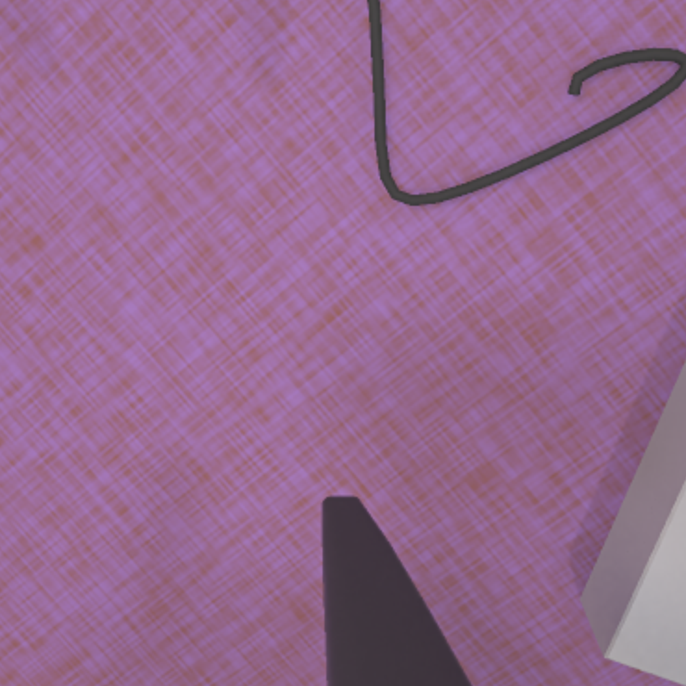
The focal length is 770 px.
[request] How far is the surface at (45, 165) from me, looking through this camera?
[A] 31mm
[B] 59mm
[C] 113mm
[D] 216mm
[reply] D
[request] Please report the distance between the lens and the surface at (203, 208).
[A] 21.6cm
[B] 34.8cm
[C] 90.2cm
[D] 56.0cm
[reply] A
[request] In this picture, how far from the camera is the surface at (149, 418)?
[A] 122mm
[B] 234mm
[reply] B
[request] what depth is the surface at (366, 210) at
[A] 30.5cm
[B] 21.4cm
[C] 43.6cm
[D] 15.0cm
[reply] B
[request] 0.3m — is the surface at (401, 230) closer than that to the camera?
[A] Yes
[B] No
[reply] A
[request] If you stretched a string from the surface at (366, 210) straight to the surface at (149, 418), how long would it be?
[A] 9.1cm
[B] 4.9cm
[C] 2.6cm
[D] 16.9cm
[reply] A
